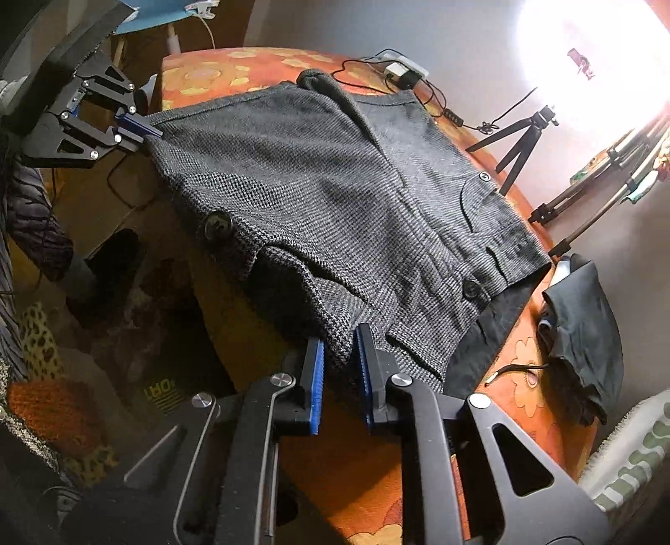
At what distance from the camera does pixel (287, 308) appear? -> Roughly 12.8 cm.
Is pixel (430, 161) more distant from the camera than 18 cm? -> Yes.
What's the camera depth reading for pixel (187, 154)? -> Roughly 18.5 cm.
Which has more distance from the camera: pixel (483, 312) or pixel (255, 476)? -> Pixel (483, 312).
How far from the camera would you say pixel (334, 186) is? -> Roughly 21.5 cm.
What's the straight distance from pixel (351, 148) over to pixel (255, 476)? -> Roughly 26.1 cm.
